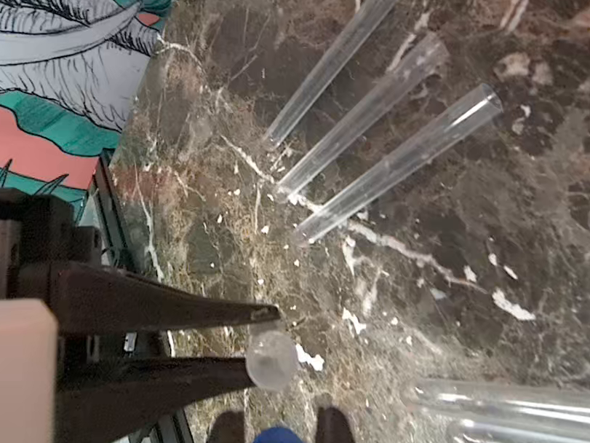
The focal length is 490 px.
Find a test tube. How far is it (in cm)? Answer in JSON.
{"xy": [426, 55], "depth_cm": 27.0}
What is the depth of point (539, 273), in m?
0.20
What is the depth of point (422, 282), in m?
0.25
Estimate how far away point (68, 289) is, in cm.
15.3
